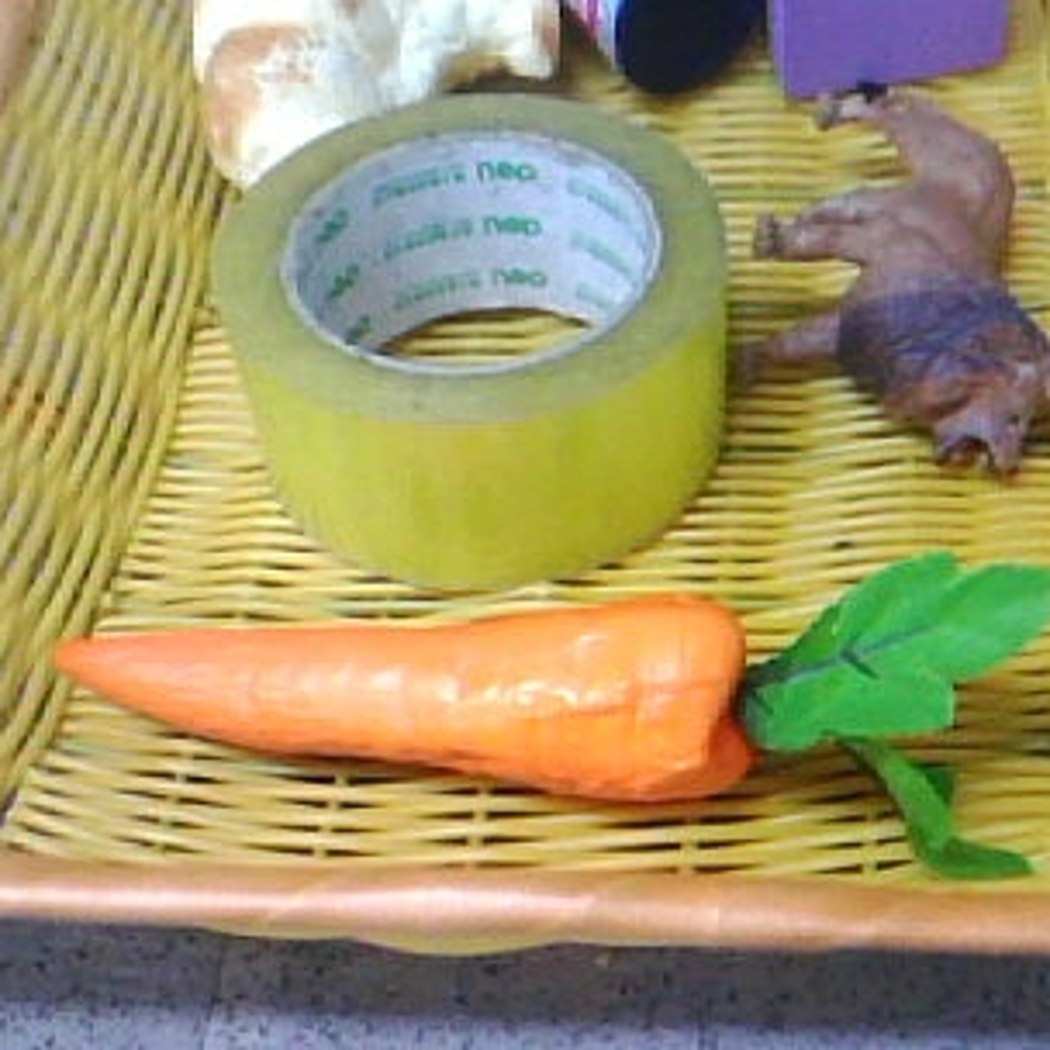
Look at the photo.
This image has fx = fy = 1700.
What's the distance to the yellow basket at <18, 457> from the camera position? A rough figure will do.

37 cm

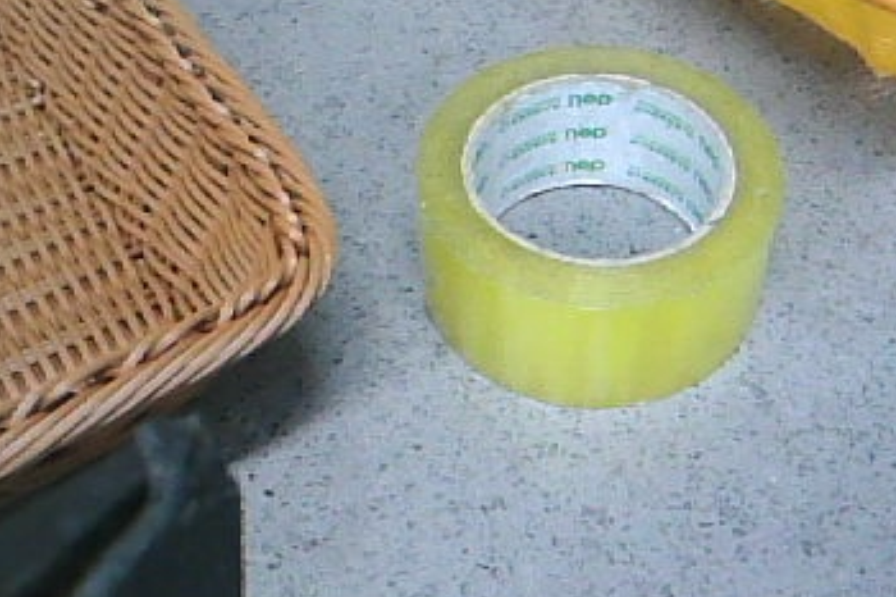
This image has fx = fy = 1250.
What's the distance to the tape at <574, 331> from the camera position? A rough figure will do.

35 cm

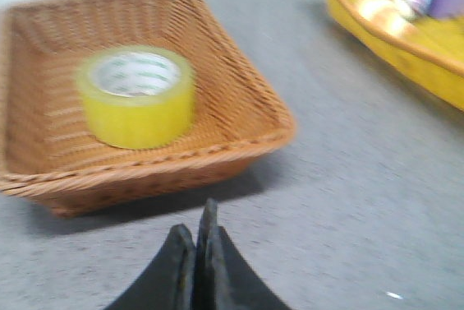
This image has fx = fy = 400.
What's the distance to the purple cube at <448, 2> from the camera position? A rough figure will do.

60 cm

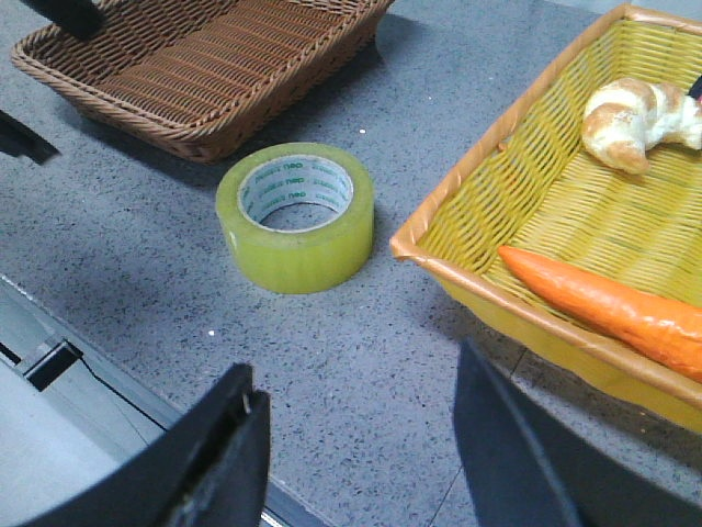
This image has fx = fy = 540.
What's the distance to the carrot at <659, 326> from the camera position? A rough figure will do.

30 cm

